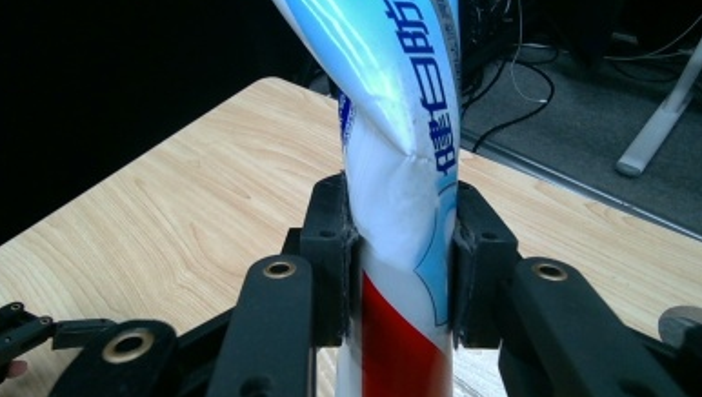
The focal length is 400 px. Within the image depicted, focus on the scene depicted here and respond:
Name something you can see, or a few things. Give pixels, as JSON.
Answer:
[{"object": "dented blue-white-red tube", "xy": [397, 159]}]

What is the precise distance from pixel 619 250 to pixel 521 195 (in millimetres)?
88

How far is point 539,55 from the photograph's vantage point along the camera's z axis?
5.344 ft

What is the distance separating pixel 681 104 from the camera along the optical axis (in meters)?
1.24

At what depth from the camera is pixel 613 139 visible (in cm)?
125.6

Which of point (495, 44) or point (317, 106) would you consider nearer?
point (317, 106)

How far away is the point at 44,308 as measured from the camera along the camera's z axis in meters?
0.35

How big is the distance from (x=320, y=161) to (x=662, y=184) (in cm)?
115.3

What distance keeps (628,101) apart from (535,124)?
353mm

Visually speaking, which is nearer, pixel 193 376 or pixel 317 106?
pixel 193 376

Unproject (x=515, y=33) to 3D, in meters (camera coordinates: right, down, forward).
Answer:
(0.680, -0.680, 1.603)

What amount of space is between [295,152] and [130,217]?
185mm

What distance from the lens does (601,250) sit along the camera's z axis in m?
0.31

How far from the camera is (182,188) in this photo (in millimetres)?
432

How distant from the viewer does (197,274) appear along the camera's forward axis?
0.35 metres

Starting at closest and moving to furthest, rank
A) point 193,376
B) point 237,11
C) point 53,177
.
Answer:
1. point 193,376
2. point 53,177
3. point 237,11

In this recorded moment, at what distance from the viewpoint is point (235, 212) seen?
0.40m

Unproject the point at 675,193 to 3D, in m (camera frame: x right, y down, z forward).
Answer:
(0.915, -0.013, 1.086)
